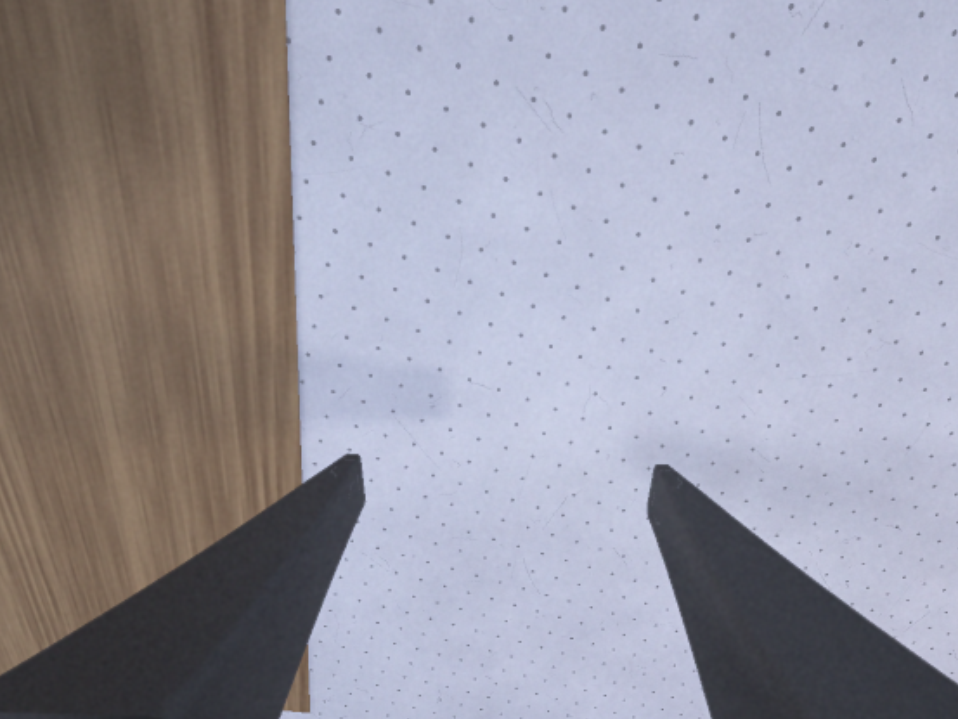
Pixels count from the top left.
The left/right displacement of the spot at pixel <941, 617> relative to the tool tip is one hundred seventy-nine millimetres to the right.
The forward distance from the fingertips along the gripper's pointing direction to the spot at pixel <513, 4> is forty-four millimetres.
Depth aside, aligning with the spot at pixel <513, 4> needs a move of two millimetres to the right and one hundred five millimetres up.
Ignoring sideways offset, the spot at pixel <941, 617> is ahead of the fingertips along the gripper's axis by forty-seven millimetres.
